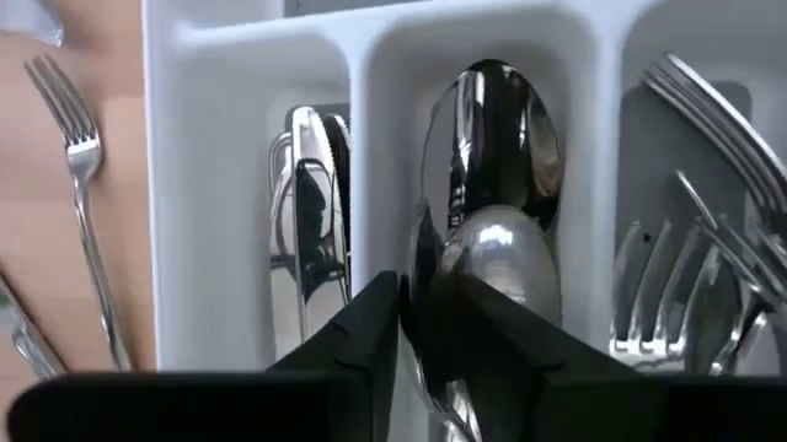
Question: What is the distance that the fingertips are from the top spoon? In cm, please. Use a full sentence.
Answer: The gap from the gripper tips to the top spoon is around 2.0 cm.

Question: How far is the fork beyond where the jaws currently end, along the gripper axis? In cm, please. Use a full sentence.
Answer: The gripper's remaining advance to be level with the fork is 8.4 cm.

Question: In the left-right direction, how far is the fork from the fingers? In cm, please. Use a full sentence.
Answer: To line the gripper up with the fork, it needs to move 15.8 cm left.

